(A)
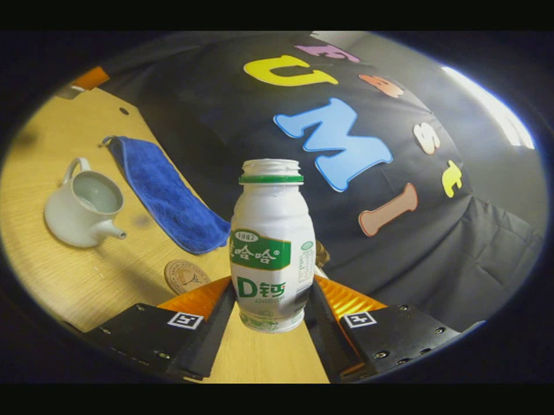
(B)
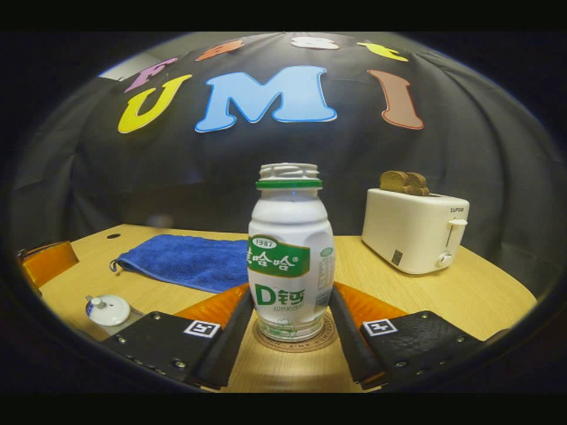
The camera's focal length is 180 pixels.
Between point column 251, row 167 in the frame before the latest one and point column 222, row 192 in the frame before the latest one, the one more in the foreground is point column 251, row 167 in the frame before the latest one.
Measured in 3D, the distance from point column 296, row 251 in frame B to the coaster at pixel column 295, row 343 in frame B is 12.0 centimeters.
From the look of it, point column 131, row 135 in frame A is 31.8 centimeters from the camera.
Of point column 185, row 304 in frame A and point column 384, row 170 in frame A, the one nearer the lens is point column 185, row 304 in frame A.
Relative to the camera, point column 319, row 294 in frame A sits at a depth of 10.6 centimeters.
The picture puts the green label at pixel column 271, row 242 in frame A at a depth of 9.6 centimeters.
